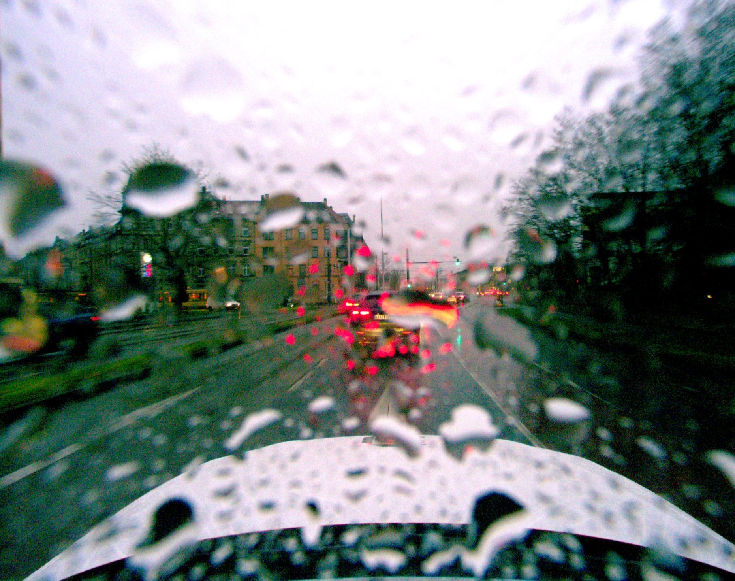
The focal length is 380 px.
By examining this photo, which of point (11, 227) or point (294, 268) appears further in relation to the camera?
point (294, 268)

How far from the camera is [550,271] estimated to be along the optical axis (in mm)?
27623

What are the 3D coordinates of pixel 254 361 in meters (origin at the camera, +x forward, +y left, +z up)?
(9.30, 2.66, -1.65)

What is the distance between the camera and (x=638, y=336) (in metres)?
10.8

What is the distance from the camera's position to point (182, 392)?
6523 millimetres

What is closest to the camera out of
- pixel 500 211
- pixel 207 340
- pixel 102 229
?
pixel 207 340

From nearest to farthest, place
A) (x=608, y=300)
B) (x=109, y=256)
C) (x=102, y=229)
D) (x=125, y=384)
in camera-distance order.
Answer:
1. (x=125, y=384)
2. (x=608, y=300)
3. (x=102, y=229)
4. (x=109, y=256)

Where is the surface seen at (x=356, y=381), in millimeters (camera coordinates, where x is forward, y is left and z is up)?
(9268, 239, -2164)

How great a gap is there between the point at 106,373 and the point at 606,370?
9404 mm

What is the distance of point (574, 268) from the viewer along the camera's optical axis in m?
24.4

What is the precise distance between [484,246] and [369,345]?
912 inches

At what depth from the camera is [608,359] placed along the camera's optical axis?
844cm

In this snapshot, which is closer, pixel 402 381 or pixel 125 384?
pixel 125 384

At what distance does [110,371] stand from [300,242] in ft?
218

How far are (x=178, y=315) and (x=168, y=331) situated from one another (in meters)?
1.46

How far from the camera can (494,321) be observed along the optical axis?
30079 millimetres

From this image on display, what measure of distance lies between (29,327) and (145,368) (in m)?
5.09

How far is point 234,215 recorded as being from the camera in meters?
71.5

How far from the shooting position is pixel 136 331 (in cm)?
3162

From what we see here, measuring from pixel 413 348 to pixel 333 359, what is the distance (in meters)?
1.93

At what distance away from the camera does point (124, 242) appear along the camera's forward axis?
70.0 m

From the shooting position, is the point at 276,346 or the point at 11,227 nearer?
the point at 276,346

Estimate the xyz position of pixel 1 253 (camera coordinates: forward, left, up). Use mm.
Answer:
(41794, 37654, 3822)
